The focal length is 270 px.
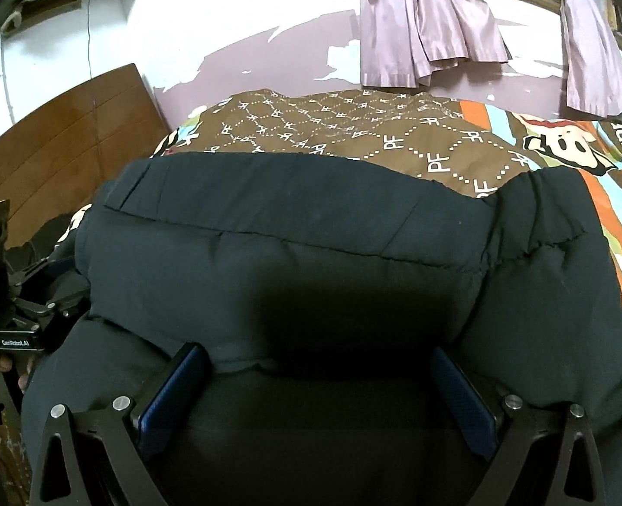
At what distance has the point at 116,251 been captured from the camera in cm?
12.5

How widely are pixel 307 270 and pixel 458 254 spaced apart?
6.9cm

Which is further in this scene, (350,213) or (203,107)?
(203,107)

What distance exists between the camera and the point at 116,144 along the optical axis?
2.725ft

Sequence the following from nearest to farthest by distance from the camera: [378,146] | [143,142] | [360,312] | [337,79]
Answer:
[360,312] < [378,146] < [337,79] < [143,142]

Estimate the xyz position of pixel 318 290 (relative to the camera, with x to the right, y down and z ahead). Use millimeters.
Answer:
(3, 15, 107)

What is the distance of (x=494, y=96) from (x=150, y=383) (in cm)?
106.1

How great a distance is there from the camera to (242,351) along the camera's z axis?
0.11 meters

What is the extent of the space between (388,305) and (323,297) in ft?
0.09

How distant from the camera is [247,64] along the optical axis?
0.84 meters

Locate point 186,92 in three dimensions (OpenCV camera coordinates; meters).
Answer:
(-0.577, -0.751, 0.975)

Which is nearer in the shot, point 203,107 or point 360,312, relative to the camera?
point 360,312

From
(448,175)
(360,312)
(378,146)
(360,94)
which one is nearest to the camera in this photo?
(360,312)

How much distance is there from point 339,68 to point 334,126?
0.42 m

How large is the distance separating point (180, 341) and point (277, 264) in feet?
0.21

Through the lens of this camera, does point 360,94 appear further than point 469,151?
Yes

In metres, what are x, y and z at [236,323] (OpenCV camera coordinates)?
(-0.032, 0.030, 0.109)

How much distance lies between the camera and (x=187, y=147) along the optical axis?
62.6 centimetres

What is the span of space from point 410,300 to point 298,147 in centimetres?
36.0

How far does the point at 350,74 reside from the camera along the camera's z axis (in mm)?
781

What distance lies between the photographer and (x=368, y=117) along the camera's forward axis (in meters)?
0.56

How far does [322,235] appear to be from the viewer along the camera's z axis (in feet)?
0.38

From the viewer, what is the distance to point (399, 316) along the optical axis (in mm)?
103
